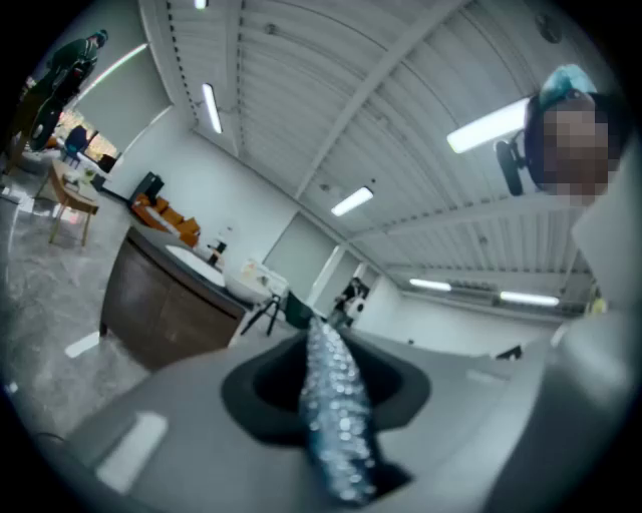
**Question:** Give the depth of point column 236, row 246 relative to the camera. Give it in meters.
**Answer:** 3.183 meters.

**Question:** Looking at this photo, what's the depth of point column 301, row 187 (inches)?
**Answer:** 121.1 inches.

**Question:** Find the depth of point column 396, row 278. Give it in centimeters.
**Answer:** 455.6 centimeters.

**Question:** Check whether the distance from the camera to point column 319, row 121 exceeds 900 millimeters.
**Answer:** Yes.

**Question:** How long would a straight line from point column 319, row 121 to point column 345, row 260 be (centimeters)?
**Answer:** 333.2 centimeters.

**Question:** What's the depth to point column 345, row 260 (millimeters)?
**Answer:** 4251 millimeters.

